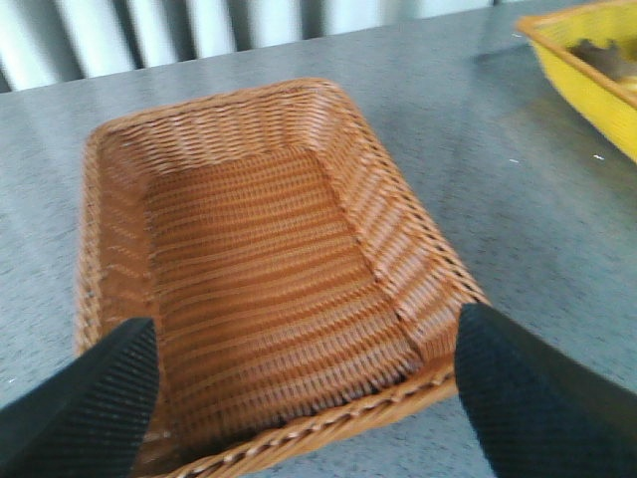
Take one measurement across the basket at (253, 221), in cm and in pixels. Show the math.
True size ≈ 24.5 cm
Opposite edges: (75, 334), (423, 210)
Apparent size = √((423 − 75)² + (334 − 210)²) = 369 px
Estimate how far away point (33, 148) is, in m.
0.541
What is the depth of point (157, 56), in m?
0.661
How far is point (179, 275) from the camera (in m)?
0.394
